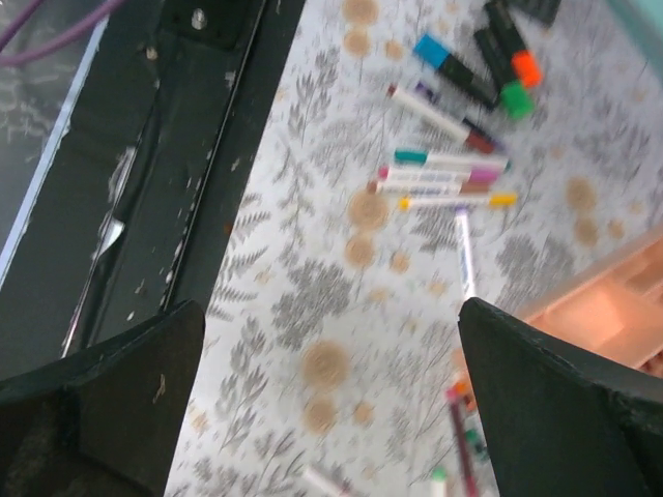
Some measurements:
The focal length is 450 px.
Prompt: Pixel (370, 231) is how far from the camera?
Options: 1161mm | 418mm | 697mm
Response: 418mm

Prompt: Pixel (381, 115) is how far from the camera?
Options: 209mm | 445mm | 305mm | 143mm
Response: 445mm

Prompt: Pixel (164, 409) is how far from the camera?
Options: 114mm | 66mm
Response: 114mm

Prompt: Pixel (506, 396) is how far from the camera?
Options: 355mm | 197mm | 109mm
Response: 109mm

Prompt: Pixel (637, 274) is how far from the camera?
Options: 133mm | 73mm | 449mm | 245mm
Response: 449mm

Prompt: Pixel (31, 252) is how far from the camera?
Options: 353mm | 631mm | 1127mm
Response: 353mm

